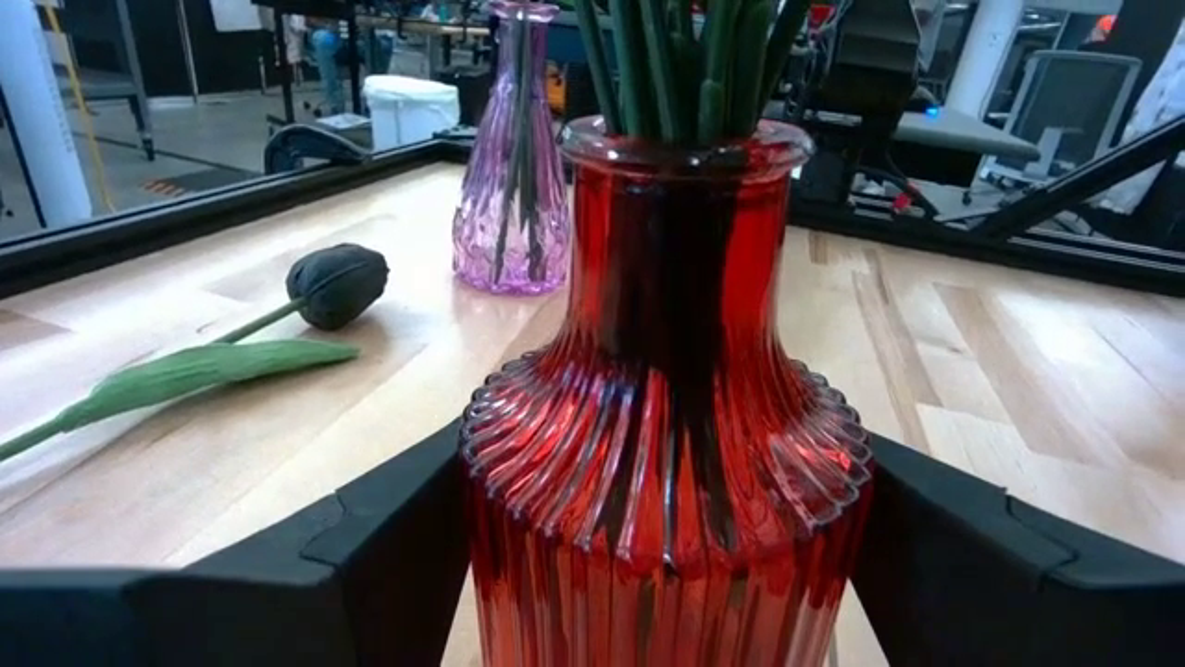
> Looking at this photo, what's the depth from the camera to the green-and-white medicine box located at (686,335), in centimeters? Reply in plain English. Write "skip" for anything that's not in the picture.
skip
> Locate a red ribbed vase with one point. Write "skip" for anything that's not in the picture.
(667,445)
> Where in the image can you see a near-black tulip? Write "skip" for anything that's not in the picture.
(337,282)
